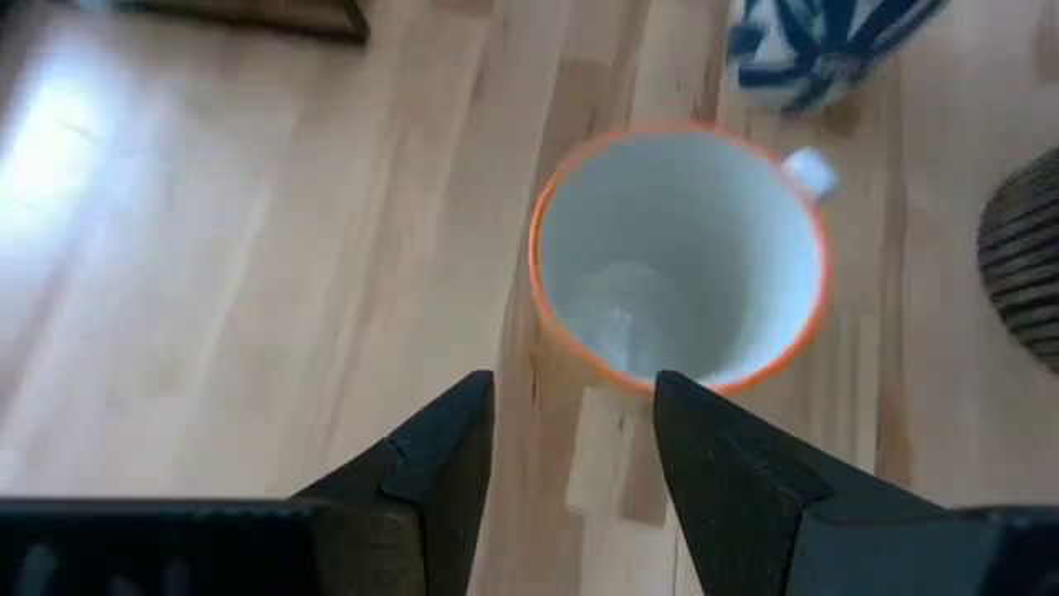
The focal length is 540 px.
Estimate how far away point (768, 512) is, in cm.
6.5
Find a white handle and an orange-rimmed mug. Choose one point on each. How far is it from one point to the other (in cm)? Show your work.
White handle: at (806, 166), depth ≈ 17.5 cm
Orange-rimmed mug: at (679, 242), depth ≈ 22.3 cm
Offset across the image ≈ 3.5 cm
Depth offset = 22.3 − 17.5 = 4.8 cm
Distance = √(offset across the image² + depth offset²) = √(3.5² + 4.8²) = 5.9 cm
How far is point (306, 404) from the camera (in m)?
0.25
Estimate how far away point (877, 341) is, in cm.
25.1
